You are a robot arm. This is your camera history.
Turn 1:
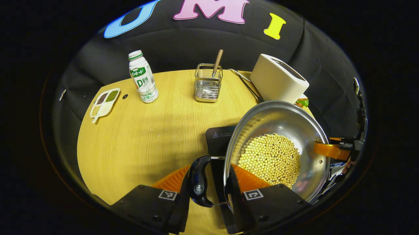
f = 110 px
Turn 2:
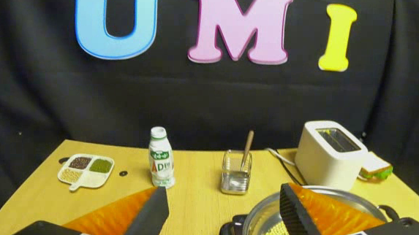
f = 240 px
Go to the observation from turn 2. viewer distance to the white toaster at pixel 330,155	0.52 m
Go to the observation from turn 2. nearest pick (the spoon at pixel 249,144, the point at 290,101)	The spoon at pixel 249,144
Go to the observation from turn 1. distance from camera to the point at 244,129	0.17 m
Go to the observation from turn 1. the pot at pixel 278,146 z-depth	0.20 m
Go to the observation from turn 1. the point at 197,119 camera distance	0.29 m
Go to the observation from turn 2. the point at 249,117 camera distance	0.85 m
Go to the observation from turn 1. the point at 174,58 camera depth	0.43 m
